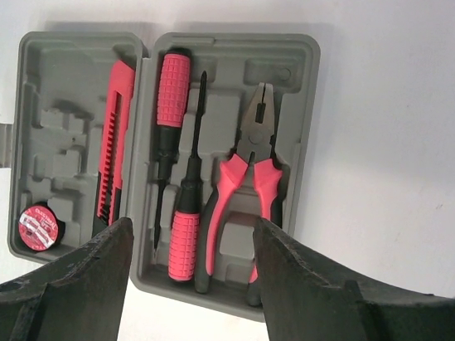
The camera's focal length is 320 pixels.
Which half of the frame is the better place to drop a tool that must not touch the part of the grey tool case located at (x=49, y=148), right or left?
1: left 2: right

2

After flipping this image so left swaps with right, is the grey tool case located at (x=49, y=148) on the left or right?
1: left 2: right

2

